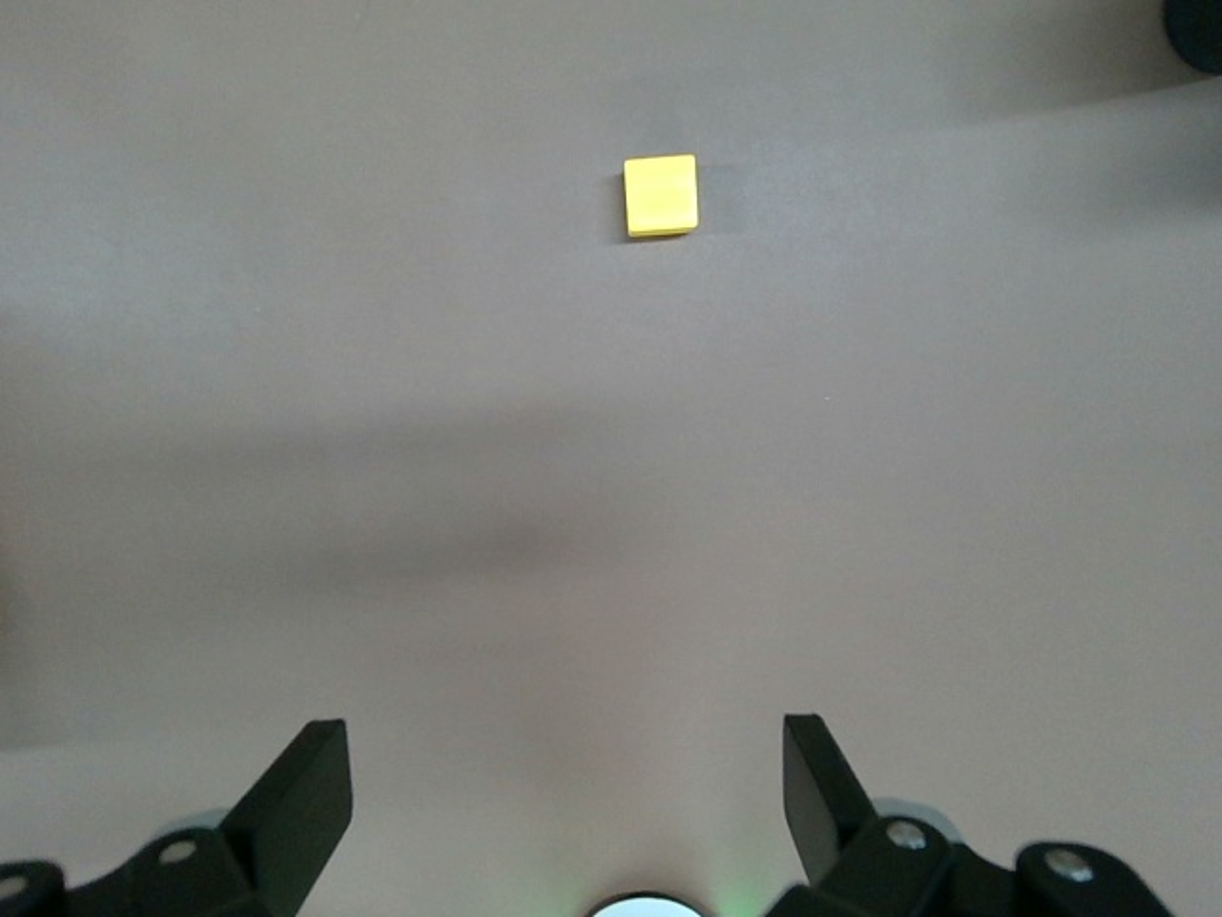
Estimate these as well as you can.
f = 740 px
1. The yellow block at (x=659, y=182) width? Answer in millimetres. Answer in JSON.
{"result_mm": 48}
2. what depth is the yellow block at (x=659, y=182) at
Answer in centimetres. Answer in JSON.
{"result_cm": 50.9}
